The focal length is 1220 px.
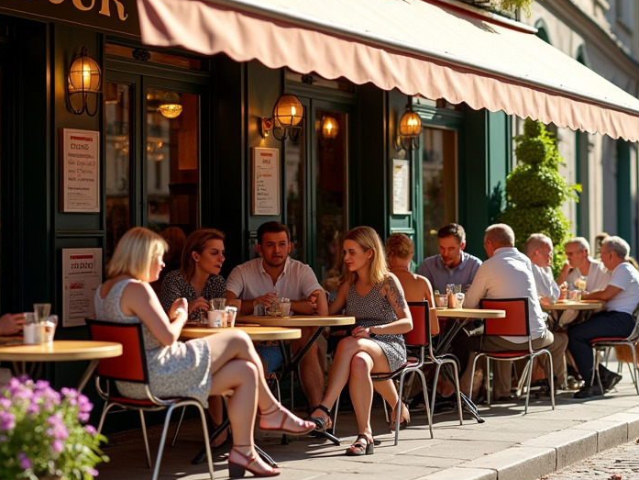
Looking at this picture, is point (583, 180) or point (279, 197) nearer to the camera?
point (279, 197)

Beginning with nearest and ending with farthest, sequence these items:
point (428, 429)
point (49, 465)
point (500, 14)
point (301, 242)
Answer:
1. point (49, 465)
2. point (428, 429)
3. point (301, 242)
4. point (500, 14)

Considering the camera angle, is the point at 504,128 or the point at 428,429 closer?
the point at 428,429

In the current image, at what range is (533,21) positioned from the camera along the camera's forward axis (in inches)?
658

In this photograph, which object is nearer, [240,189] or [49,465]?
[49,465]

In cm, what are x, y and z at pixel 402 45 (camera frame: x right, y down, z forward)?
(49, -115, 718)

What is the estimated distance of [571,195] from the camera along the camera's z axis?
14.5 m

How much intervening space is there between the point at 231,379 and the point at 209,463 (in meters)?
0.47

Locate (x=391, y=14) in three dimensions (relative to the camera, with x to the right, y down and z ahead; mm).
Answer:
(514, -1601, 8630)

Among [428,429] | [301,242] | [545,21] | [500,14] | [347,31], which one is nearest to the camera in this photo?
[347,31]

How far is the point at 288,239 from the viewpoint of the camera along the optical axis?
9.16 m

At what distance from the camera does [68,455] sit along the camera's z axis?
5124 millimetres

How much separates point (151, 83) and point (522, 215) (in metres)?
6.21

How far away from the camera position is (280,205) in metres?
10.3

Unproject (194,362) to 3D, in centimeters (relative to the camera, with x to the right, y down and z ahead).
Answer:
(-67, 65, 659)

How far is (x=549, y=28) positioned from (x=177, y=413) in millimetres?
10496

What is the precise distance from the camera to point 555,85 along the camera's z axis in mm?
9061

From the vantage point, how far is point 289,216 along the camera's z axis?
10631mm

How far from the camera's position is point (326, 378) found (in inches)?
360

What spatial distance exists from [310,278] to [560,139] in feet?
32.8

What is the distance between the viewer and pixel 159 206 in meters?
9.36

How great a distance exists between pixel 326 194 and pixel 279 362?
335 centimetres

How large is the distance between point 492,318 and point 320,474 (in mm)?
2984
